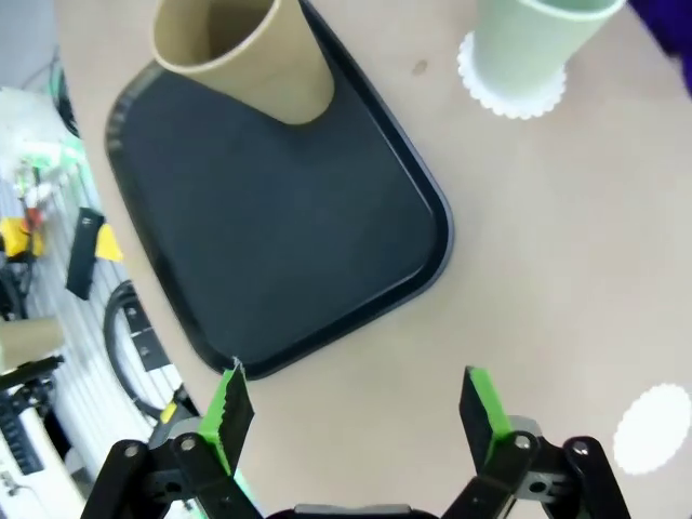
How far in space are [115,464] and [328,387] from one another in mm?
269

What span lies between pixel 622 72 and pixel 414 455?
40.0cm

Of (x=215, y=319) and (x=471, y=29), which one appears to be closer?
(x=471, y=29)

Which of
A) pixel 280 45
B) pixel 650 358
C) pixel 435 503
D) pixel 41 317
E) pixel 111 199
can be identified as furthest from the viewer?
pixel 41 317

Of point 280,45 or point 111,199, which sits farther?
point 111,199

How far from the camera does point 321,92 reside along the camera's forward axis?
286mm

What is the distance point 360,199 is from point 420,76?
0.119 meters

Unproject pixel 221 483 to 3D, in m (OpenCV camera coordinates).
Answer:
(-0.029, 0.048, 0.076)

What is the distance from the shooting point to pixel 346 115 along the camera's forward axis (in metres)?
0.313

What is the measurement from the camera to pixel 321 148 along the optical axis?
0.320 metres

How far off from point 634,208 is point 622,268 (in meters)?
0.054

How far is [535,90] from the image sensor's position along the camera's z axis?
0.268 meters

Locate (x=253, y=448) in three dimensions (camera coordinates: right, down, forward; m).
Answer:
(-0.099, 0.180, 0.361)

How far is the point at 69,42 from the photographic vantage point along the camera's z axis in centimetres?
38.3

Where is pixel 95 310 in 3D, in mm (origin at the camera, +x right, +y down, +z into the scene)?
(-435, 68, 567)

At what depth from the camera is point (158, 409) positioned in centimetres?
54.8

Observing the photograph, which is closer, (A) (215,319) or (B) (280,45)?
(B) (280,45)

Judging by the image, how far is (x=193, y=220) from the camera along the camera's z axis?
0.349 m

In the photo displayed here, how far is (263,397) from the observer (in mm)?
353

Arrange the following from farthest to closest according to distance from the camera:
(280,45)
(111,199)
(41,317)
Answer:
(41,317) → (111,199) → (280,45)

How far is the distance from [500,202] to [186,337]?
314 mm

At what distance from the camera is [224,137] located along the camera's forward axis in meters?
0.337

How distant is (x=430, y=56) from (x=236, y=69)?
0.619 ft
